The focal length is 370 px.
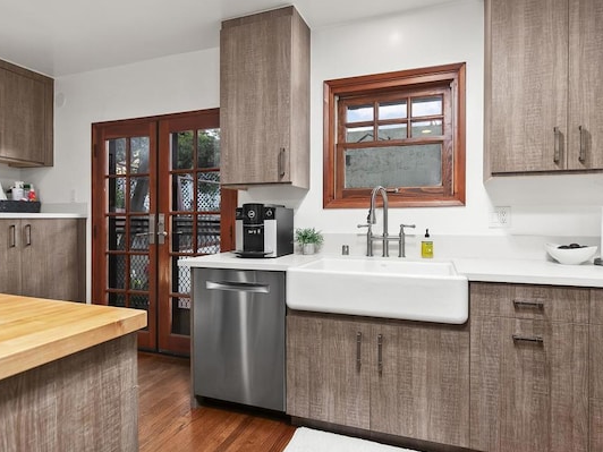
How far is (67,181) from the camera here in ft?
11.8

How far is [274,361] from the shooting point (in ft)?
6.57

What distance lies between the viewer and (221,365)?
2.13 metres

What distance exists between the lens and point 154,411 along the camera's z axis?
88.0 inches

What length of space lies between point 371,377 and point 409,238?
3.05ft

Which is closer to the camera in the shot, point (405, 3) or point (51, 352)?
point (51, 352)

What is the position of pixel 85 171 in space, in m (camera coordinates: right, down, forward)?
(-2.02, -0.51, 3.52)

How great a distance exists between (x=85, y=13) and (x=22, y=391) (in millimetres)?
2690

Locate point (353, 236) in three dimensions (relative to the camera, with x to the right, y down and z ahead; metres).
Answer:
(0.35, 0.07, 2.47)

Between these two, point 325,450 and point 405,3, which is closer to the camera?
point 325,450

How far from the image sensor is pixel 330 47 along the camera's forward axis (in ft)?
8.33

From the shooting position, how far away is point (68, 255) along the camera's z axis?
345 centimetres

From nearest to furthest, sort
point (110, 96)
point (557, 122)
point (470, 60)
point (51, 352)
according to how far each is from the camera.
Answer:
point (51, 352) → point (557, 122) → point (470, 60) → point (110, 96)

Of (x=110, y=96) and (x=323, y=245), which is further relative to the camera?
(x=110, y=96)

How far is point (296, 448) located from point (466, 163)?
1.87m

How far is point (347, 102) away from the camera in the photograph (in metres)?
2.59

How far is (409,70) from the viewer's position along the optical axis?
2.35 meters

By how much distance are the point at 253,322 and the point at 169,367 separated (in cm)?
130

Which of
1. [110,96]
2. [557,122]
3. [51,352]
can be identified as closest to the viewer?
[51,352]

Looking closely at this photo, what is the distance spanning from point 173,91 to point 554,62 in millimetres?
2723

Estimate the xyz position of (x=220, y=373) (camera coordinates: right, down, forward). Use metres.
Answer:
(-0.46, 0.85, 2.14)

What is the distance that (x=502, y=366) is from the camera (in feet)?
5.30

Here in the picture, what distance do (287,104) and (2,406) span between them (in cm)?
203
